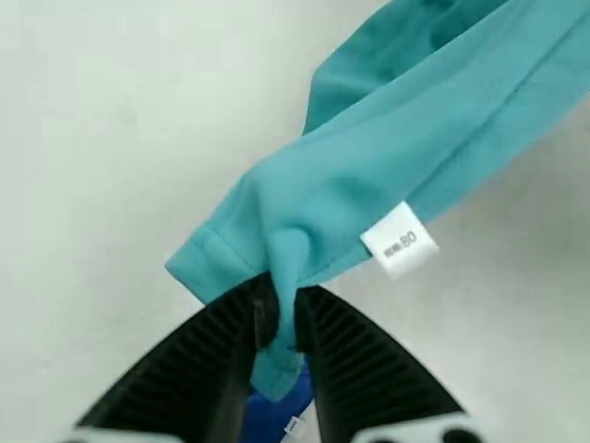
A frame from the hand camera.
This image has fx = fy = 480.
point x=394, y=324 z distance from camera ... 0.30 metres
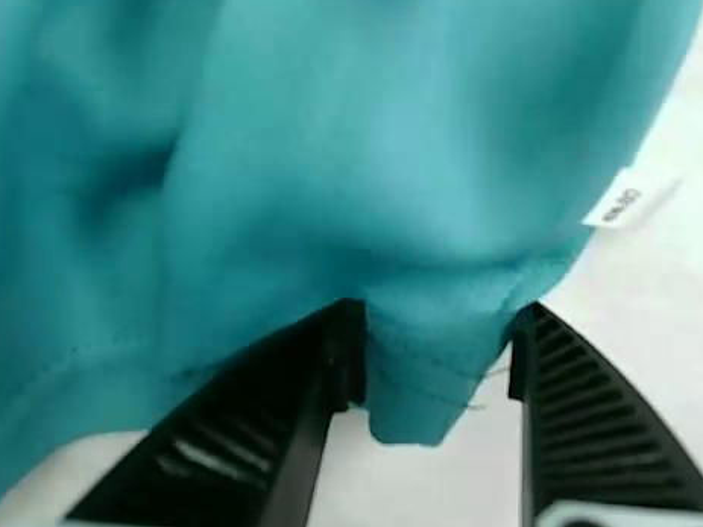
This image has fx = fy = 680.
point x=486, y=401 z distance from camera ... 0.14 metres
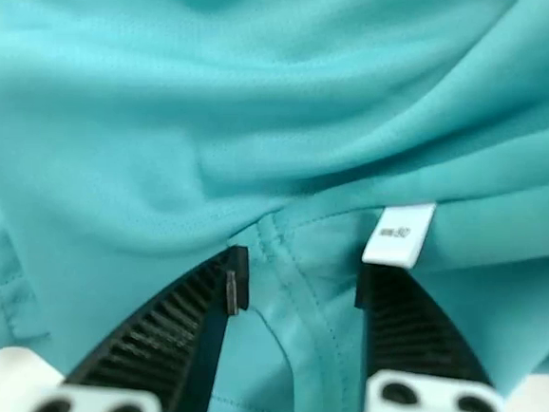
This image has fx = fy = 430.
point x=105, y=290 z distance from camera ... 0.14 metres
